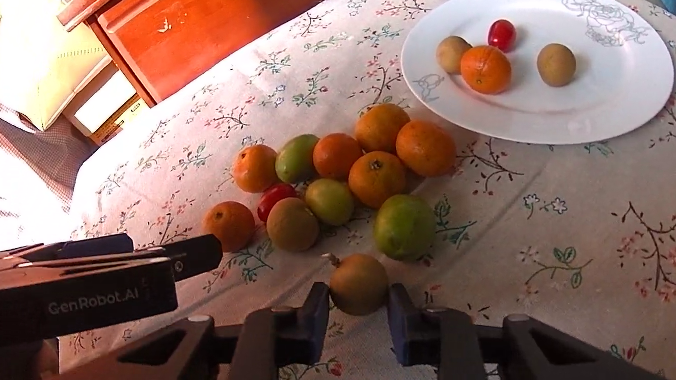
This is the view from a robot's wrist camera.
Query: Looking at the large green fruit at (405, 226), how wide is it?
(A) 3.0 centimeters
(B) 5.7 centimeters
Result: A
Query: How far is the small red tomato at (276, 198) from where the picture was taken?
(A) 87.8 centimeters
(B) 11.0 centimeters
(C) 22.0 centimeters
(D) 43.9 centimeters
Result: C
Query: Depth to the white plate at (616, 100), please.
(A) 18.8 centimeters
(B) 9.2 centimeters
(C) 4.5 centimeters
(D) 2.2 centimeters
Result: A
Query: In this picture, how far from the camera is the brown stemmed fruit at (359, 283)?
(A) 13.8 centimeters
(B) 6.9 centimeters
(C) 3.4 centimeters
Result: A
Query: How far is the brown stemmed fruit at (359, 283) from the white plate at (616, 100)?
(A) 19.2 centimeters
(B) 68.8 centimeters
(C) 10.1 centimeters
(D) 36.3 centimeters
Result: A
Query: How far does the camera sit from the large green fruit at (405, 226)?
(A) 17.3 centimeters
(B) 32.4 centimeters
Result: A
